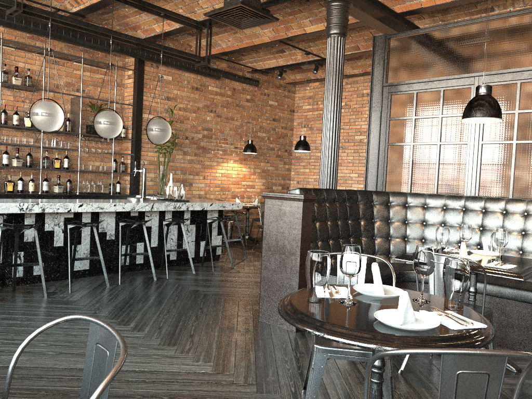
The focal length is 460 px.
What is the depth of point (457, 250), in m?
3.780
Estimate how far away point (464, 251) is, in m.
3.246
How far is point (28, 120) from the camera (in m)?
6.635
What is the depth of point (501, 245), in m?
3.222
